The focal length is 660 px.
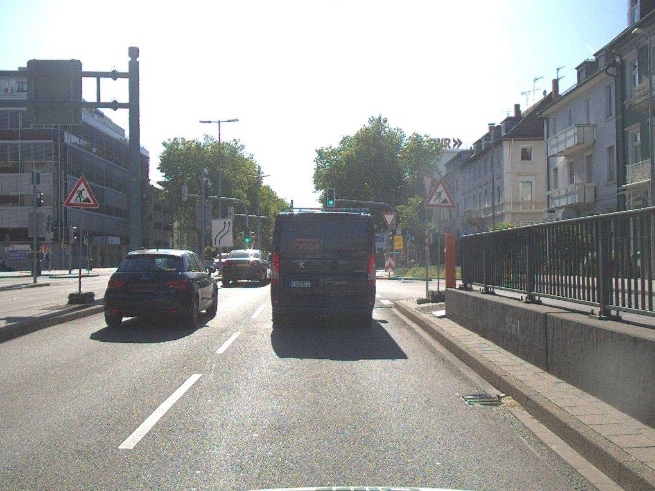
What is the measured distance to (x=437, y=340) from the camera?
11.2 metres

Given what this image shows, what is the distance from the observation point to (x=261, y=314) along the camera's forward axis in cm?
1527

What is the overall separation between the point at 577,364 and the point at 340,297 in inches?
238

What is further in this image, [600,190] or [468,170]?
[468,170]

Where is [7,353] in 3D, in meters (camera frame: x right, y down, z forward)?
(-4.44, 1.43, 9.23)

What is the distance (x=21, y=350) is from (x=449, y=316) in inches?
303

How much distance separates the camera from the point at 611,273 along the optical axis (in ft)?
21.8

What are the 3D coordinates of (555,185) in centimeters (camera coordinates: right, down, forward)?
(1674, -418, 4836)

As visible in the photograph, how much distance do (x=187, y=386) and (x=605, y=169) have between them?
37277 millimetres

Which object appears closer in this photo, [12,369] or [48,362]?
[12,369]

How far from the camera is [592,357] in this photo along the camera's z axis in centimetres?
625

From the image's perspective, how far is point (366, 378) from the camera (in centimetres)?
780

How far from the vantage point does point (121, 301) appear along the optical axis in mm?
11552

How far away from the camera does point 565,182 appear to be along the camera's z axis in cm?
4589

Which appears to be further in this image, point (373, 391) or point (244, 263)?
point (244, 263)

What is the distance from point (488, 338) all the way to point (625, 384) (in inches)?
177

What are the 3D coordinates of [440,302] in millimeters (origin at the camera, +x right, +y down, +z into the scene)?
(2699, 1299, 15764)

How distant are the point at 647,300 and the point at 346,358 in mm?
4429

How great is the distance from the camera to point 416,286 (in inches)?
1022

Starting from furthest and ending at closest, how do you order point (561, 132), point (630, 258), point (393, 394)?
point (561, 132) → point (393, 394) → point (630, 258)

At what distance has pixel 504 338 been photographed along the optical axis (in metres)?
9.23

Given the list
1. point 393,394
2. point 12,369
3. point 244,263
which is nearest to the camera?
point 393,394

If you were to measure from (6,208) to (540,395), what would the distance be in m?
71.6
